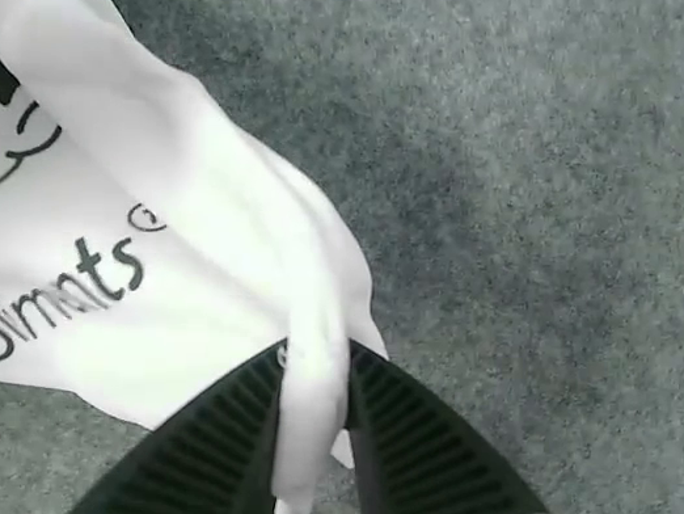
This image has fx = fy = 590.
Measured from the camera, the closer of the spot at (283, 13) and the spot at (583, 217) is the spot at (283, 13).
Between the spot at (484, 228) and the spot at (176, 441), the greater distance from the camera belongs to the spot at (484, 228).
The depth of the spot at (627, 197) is 0.254 m.
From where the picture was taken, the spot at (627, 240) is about 0.257 m away.
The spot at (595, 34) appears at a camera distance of 0.242 m.
